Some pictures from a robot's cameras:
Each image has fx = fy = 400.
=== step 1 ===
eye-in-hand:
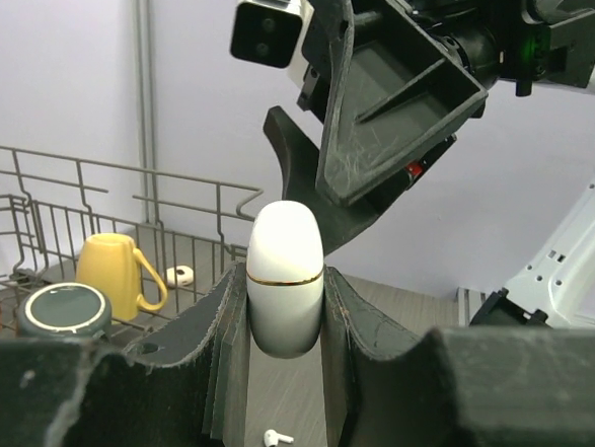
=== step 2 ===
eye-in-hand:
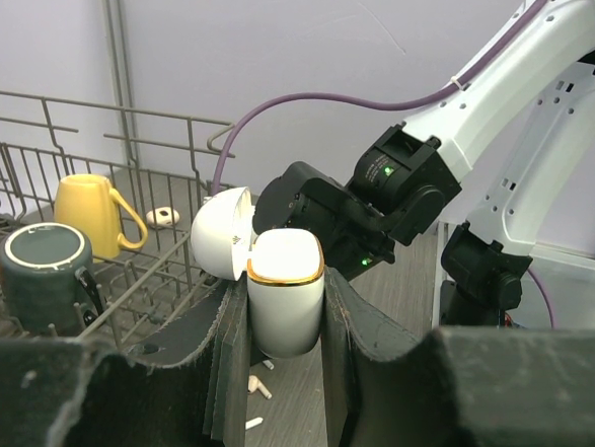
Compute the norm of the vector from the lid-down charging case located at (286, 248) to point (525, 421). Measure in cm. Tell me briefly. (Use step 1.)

It's about 8 cm.

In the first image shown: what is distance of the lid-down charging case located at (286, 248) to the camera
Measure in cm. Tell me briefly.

I'd estimate 11 cm.

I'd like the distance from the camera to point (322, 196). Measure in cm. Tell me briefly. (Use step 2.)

Looks like 31 cm.

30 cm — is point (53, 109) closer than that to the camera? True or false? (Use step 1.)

false

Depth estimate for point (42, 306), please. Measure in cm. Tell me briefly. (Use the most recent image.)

Looks like 39 cm.

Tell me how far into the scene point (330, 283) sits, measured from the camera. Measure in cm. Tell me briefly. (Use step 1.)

Somewhere near 12 cm.

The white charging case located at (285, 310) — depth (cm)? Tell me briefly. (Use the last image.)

Roughly 11 cm.

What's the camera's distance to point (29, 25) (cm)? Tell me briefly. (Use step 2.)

65 cm from the camera.

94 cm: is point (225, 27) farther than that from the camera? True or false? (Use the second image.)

false

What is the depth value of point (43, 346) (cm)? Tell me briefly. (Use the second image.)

About 3 cm.

